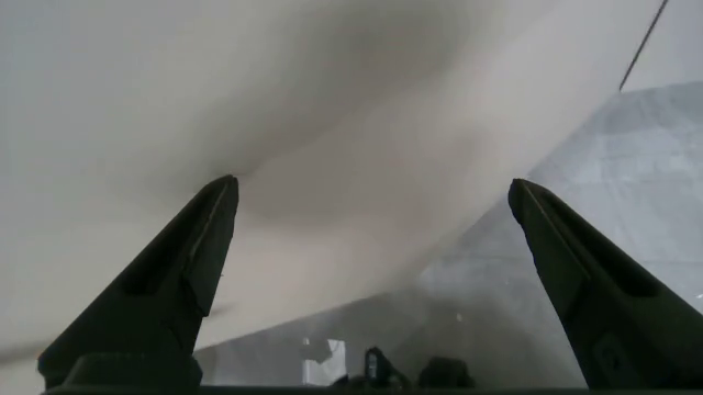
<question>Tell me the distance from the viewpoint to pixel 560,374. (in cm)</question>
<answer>56.0 cm</answer>
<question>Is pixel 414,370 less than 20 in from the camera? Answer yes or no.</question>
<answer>no</answer>
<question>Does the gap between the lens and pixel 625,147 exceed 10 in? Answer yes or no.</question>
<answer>yes</answer>
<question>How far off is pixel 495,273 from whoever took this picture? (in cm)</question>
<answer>63.2 cm</answer>
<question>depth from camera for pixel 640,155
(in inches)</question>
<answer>21.5 in</answer>
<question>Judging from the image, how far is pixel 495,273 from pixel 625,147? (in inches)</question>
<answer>11.2 in</answer>
